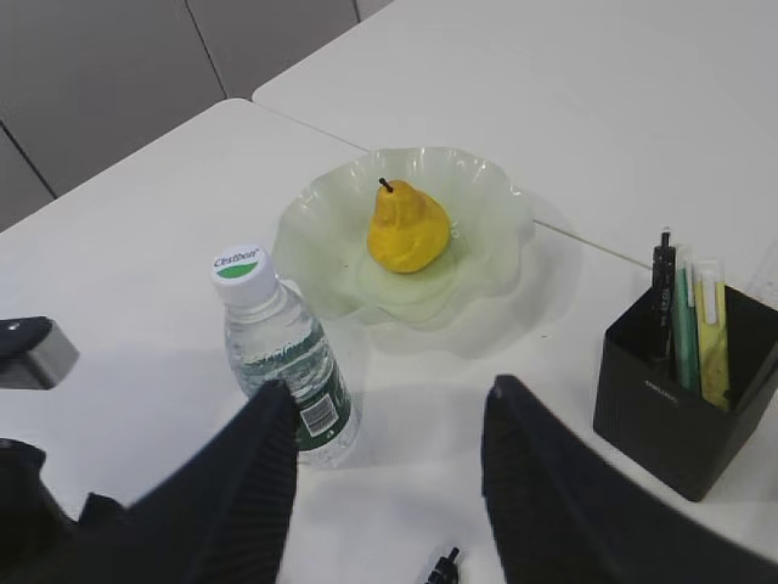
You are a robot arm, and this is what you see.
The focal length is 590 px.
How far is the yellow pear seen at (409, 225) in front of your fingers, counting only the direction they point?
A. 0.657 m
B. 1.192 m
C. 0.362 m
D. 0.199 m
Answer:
C
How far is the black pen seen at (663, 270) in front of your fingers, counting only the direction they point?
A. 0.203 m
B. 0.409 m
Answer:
A
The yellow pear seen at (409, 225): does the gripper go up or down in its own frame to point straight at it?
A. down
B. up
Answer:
A
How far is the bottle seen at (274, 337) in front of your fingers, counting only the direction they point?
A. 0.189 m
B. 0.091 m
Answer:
A
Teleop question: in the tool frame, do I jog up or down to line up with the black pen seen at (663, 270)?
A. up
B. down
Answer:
B
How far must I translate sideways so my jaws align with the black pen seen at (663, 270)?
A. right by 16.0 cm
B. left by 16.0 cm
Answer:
A
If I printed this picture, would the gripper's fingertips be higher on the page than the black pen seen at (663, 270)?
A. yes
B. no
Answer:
B
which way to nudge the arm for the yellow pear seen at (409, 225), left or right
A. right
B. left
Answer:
A
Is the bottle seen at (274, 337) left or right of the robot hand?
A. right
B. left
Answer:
B
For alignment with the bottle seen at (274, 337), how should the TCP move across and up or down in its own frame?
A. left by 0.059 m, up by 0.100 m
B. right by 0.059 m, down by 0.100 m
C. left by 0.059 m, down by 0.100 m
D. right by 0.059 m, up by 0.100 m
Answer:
C
